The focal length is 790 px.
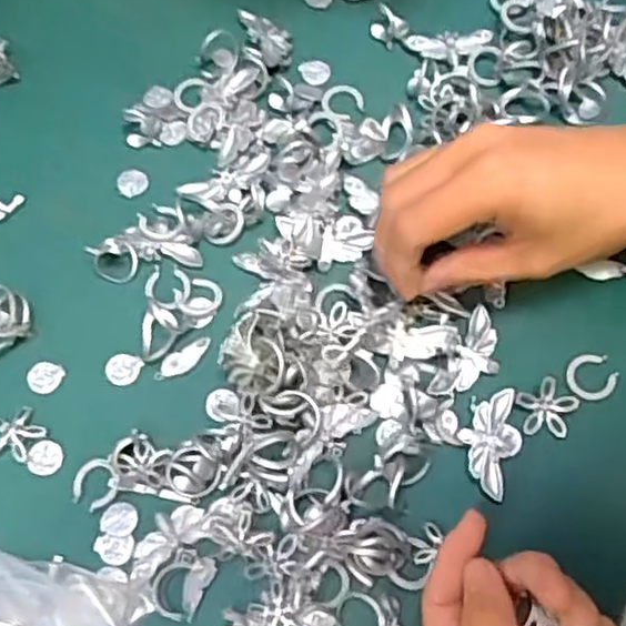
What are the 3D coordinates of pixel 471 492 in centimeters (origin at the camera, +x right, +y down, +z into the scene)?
(6.8, 7.8, 33.3)

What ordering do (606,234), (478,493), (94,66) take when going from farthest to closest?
1. (94,66)
2. (478,493)
3. (606,234)

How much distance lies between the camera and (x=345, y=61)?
1.427 ft

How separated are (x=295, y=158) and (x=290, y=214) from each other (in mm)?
37

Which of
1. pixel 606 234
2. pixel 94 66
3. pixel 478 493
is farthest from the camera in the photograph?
pixel 94 66

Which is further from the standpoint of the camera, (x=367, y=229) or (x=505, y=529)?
(x=367, y=229)

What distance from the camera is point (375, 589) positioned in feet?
1.037

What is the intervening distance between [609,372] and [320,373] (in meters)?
0.132

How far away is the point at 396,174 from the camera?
33.3 centimetres

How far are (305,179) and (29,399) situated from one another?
6.56 inches

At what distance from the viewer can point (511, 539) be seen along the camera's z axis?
32.3 cm

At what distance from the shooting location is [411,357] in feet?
1.163

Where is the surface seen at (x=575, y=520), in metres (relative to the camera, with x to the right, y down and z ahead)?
(0.114, 0.089, 0.329)

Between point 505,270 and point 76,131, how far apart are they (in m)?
0.239

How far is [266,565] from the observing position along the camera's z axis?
32.1 cm

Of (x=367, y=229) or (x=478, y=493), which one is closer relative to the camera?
(x=478, y=493)

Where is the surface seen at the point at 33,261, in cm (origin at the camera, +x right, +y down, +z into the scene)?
(-13.4, -2.4, 39.3)

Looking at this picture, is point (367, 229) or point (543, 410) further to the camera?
point (367, 229)

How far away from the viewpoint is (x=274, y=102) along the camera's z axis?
42.2cm

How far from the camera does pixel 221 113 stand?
16.33 inches

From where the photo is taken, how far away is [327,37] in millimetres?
444

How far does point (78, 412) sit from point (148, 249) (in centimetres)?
8.5

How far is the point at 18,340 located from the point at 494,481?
0.224 metres
